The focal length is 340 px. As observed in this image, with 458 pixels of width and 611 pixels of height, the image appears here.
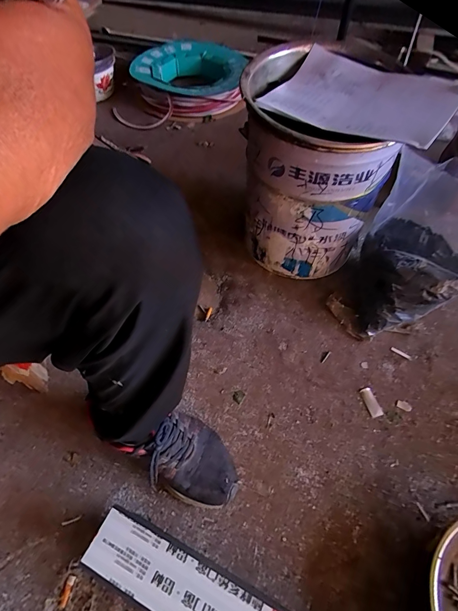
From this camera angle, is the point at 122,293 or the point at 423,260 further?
the point at 423,260

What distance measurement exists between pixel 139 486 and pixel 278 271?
0.52 meters

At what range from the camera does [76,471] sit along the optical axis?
562 millimetres

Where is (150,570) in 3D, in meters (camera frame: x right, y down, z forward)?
(-0.098, 0.329, 0.418)

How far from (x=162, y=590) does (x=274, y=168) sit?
636mm

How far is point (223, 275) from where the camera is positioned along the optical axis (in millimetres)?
787

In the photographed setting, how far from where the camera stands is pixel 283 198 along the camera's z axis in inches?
24.55

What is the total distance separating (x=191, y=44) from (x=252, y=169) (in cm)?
92.8

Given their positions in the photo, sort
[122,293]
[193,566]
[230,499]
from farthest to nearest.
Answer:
[230,499] > [193,566] > [122,293]

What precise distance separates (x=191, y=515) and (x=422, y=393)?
46.9 cm

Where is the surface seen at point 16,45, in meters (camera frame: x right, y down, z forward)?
(-0.110, -0.134, 0.174)

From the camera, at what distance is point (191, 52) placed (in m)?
1.24

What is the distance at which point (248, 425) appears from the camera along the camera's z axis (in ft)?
2.00

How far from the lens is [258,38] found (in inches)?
54.99

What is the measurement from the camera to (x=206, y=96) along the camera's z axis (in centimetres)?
106.0

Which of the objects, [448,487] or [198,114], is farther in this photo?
[198,114]

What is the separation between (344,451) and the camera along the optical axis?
23.15 inches

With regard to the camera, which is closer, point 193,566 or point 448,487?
point 193,566

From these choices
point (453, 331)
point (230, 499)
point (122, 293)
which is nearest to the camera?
point (122, 293)

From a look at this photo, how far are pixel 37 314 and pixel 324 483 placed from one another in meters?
0.53

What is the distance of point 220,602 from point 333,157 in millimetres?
623

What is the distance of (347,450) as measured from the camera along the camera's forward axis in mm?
587

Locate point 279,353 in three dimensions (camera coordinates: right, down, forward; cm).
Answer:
(10.4, 9.8, 68.7)
